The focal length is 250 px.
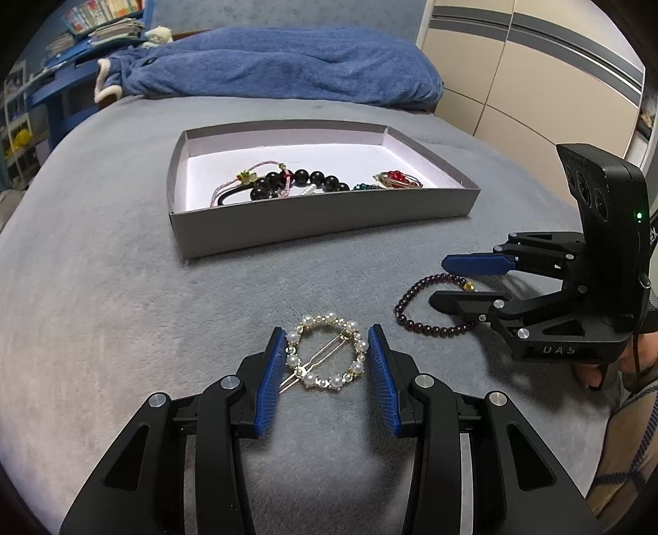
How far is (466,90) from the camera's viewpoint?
1157 millimetres

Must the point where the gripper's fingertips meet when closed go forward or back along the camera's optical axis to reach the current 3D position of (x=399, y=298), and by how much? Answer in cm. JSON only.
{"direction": "forward", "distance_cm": 2.4}

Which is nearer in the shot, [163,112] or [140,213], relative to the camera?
[140,213]

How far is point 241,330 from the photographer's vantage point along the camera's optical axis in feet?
0.40

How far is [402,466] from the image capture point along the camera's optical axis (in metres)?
0.08

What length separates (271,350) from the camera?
0.10m

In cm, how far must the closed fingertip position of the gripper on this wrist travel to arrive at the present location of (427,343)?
5.7

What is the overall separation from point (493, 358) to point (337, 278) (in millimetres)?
114

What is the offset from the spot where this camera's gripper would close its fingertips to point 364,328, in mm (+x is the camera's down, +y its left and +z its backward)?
(-4, -19, -4)

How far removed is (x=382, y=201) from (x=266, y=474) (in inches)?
7.17

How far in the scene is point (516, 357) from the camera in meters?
0.10

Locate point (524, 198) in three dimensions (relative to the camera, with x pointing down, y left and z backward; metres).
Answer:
(-0.150, -0.397, -0.388)

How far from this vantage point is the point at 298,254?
0.17 meters

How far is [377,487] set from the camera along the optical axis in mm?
76

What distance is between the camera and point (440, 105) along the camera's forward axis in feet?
4.64

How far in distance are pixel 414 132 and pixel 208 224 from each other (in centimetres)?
60.0

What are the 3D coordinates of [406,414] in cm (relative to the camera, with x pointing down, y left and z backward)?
(4.3, -2.3, -6.5)

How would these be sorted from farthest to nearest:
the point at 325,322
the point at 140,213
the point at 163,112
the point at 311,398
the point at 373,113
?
the point at 373,113 > the point at 163,112 > the point at 140,213 > the point at 325,322 > the point at 311,398

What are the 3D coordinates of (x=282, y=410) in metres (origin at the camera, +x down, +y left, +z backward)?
(0.060, 0.020, -0.097)

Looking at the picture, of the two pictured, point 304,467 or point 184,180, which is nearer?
point 304,467

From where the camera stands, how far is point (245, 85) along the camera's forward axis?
66.3cm

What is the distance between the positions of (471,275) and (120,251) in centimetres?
27.3

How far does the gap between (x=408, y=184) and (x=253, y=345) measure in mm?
226

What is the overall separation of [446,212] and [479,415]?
21.1cm

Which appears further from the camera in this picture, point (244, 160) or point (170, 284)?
point (244, 160)

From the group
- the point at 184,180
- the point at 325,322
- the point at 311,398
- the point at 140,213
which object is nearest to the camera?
the point at 311,398

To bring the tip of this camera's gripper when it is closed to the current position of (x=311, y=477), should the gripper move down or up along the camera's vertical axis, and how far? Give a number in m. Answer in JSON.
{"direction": "down", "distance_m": 0.048}
